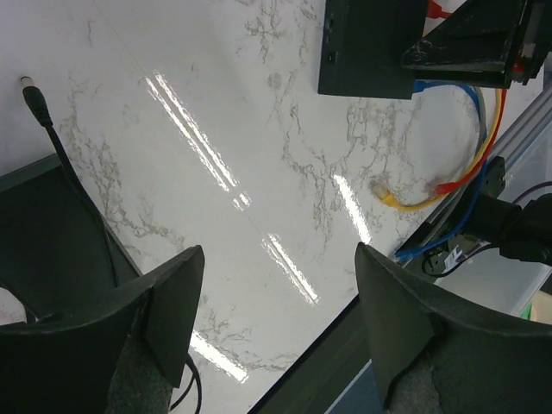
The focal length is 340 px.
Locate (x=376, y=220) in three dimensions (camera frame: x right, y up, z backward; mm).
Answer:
(113, -14, -401)

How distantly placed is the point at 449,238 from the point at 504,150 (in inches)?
7.16

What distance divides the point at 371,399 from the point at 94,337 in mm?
577

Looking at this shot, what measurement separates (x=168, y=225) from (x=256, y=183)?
0.080 metres

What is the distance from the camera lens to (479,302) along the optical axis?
2.215 feet

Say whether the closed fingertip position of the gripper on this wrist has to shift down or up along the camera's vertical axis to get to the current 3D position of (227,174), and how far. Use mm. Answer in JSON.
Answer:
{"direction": "up", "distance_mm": 46}

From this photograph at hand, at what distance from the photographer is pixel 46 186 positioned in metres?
0.172

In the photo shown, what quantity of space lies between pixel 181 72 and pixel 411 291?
0.672 ft

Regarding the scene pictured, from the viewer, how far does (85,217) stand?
188mm

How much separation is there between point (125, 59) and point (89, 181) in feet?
0.264

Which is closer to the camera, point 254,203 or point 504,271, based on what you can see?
point 254,203

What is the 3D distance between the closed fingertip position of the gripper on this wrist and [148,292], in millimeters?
68

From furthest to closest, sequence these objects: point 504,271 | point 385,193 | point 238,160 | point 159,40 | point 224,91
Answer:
point 504,271 → point 385,193 → point 238,160 → point 224,91 → point 159,40

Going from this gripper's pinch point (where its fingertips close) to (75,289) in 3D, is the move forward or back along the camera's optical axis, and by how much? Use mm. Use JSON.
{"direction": "forward", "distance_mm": 47}

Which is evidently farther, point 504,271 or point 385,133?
point 504,271

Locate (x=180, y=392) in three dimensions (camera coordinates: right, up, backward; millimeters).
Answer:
(-94, -172, -314)

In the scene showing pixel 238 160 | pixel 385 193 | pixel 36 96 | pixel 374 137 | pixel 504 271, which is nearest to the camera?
pixel 36 96

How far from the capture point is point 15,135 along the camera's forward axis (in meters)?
0.188

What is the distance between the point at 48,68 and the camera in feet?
0.614

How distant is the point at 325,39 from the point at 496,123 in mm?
337

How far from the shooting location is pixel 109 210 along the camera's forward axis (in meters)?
0.229

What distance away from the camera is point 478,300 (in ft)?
2.182

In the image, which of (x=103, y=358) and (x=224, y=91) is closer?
(x=103, y=358)

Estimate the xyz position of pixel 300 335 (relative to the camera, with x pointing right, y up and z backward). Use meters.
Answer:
(0.023, -0.147, -0.390)

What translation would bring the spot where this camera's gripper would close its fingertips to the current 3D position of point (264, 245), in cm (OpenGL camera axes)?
(-1.4, -1.6, -16.7)

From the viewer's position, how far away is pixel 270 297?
342 mm

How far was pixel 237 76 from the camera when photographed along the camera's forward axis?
250 mm
